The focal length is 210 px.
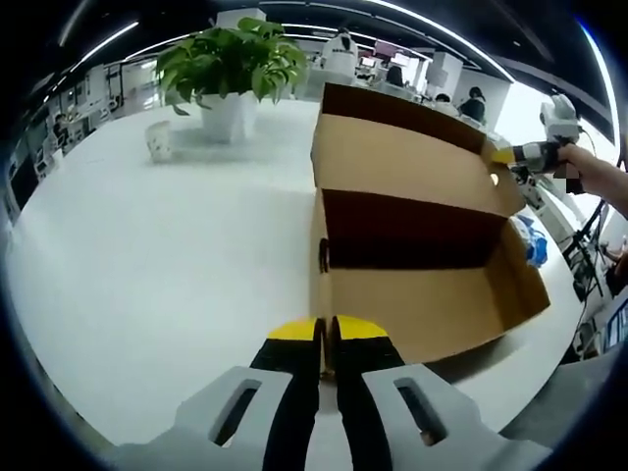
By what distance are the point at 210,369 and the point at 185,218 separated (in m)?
0.209

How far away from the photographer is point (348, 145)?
22.9 centimetres

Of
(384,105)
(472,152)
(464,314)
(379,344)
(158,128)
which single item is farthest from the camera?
(158,128)

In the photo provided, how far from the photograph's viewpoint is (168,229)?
9.21 inches

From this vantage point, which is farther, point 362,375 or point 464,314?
point 464,314

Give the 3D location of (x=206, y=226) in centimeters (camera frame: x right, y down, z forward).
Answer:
(-15.8, -0.2, 25.1)

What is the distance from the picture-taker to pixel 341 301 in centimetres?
19.9

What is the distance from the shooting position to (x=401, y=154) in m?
0.237

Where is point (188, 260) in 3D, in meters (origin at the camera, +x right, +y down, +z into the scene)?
(-0.160, 0.039, 0.209)

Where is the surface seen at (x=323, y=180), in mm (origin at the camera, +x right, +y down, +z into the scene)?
(0, -46, 200)

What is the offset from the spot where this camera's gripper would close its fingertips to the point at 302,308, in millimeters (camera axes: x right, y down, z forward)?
(-18, 32, 74)

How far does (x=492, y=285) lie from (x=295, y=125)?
0.631 metres

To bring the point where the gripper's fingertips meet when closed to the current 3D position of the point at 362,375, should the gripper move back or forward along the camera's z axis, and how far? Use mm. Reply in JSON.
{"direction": "back", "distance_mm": 66}

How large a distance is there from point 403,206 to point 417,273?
0.090m

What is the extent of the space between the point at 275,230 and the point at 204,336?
15.9 centimetres

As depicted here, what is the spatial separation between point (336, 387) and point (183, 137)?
64.1 centimetres

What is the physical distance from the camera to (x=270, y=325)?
18.0 cm

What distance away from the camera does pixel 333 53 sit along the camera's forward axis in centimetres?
188.4

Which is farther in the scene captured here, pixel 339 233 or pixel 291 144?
pixel 291 144

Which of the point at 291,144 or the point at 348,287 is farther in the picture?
the point at 291,144

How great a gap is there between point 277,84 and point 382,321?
0.442 m

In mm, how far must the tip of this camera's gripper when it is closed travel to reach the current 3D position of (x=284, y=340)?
42

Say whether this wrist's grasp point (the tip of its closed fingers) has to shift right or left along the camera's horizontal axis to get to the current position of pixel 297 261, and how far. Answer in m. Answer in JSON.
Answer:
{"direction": "left", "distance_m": 0.027}

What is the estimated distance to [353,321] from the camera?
0.331 ft

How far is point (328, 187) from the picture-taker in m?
0.196

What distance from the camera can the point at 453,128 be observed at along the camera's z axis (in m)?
0.256

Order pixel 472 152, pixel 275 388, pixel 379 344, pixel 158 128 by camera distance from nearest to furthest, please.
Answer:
pixel 275 388 < pixel 379 344 < pixel 472 152 < pixel 158 128
